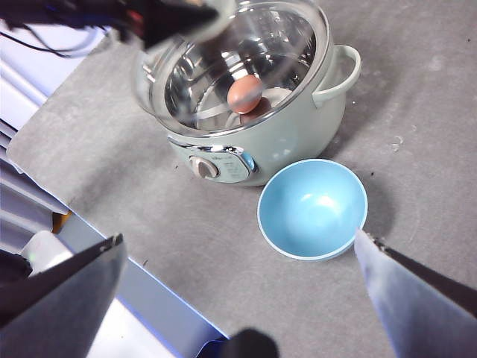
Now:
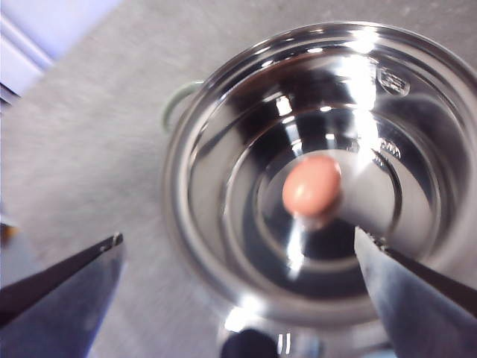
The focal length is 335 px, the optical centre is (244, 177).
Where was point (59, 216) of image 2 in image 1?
[80, 175]
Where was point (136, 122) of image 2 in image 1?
[131, 105]
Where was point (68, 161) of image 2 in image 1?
[83, 140]
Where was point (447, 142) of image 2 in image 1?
[309, 44]
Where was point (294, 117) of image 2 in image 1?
[233, 62]
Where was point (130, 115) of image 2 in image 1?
[126, 101]
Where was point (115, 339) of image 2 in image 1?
[131, 234]
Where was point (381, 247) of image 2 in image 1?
on the gripper
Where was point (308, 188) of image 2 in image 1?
[241, 92]
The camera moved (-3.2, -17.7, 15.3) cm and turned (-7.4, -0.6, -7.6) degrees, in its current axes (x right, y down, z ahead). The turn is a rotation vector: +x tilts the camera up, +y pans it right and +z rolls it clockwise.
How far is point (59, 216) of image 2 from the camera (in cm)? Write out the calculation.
In image 1: (80, 175)
Lens distortion: small
Corrected for the turn = (80, 175) rotated by (7.4, 0.6, 7.6) degrees = (87, 110)
Disparity in y = 110 - 216 = -106 px
Pixels from centre = 110 - 177 = -67 px
Depth = (focal length * move down - pixels from centre * move ahead) / disparity = (335 * (-17.7) - (-67) * 15.3) / (-106) = (-5929.5 - (-1025.1)) / (-106) = -4904.4 / (-106) = 46.3 cm
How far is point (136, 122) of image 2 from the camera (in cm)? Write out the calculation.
In image 1: (131, 105)
Lens distortion: small
Corrected for the turn = (131, 105) rotated by (7.4, 0.6, 7.6) degrees = (144, 44)
Disparity in y = 44 - 122 = -78 px
Pixels from centre = 44 - 177 = -133 px
Depth = (focal length * move down - pixels from centre * move ahead) / disparity = (335 * (-17.7) - (-133) * 15.3) / (-78) = (-5929.5 - (-2034.9)) / (-78) = -3894.6 / (-78) = 49.9 cm
